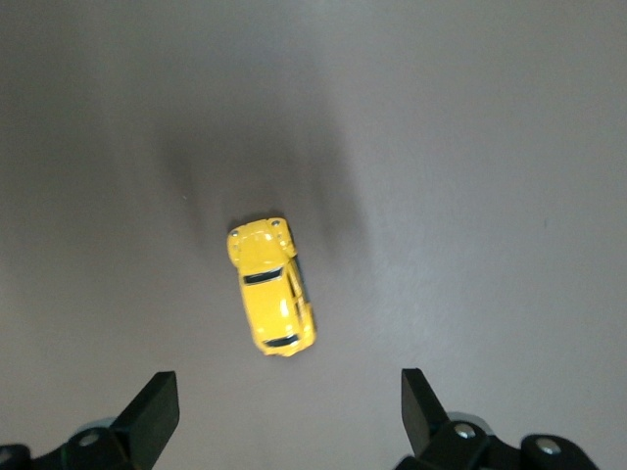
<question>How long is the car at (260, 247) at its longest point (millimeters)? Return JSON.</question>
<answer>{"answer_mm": 100}</answer>
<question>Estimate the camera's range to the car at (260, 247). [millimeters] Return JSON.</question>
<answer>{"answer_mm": 262}</answer>
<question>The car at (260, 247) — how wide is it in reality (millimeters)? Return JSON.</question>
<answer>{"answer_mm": 43}</answer>
